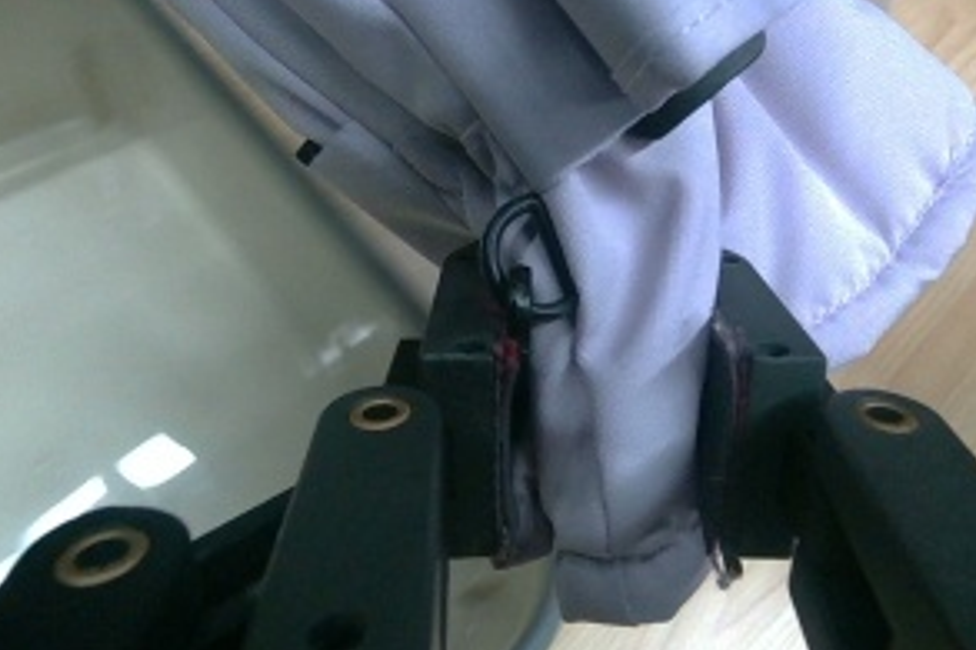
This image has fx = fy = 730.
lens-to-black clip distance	3 inches
